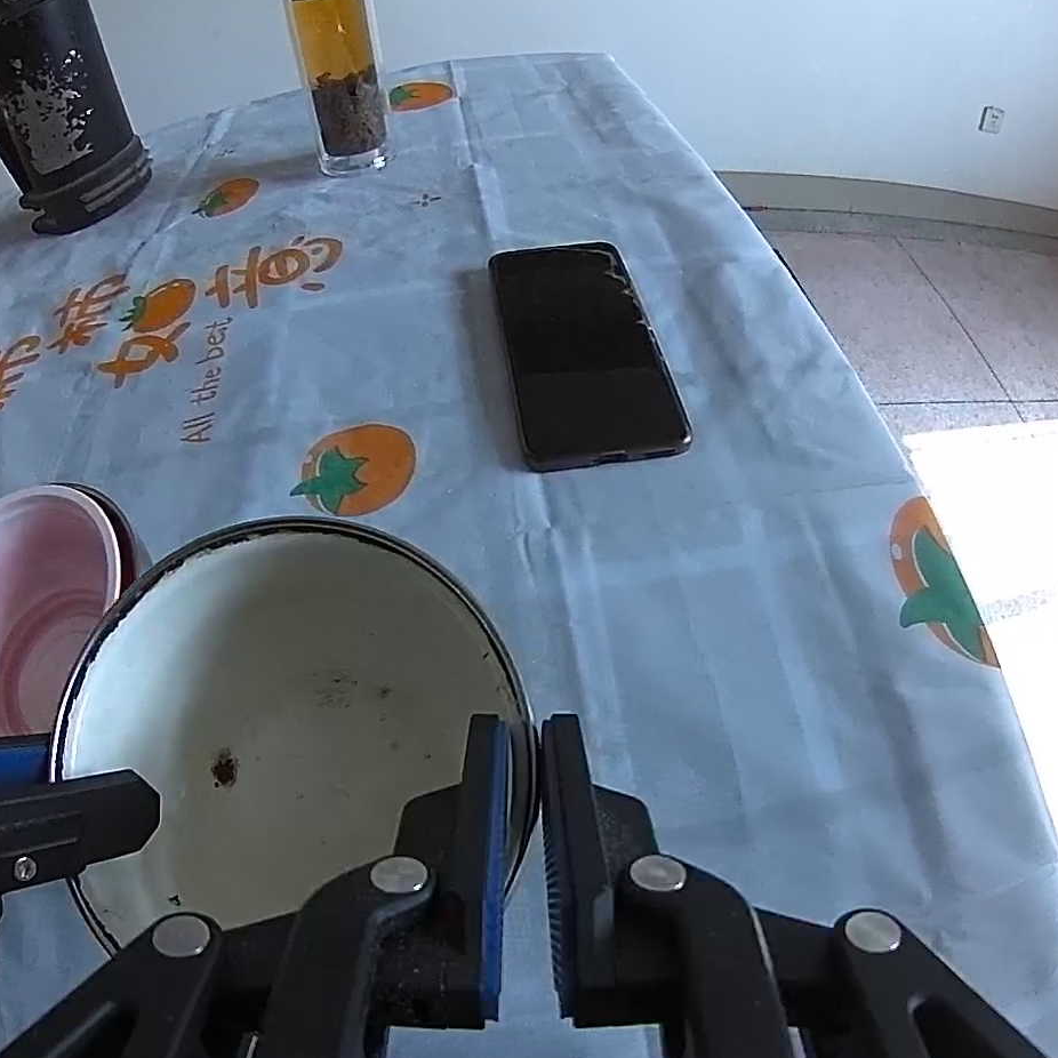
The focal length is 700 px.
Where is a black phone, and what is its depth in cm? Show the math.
Position in the image: (583, 357)
Endpoints: (508, 368), (658, 341)
Size in the image = √((658 − 508)² + (368 − 341)²) = 152 px
Real size ≈ 7.6 cm
Depth = focal length × real size ÷ size in the image = 700 × 7.6 ÷ 152 = 35.0 cm
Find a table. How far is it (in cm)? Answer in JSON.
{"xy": [735, 659], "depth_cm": 24.9}
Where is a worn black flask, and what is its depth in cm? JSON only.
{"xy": [47, 64], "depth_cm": 37.1}
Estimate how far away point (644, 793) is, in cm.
22.5
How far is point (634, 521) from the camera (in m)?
0.28
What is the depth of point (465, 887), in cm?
7.9
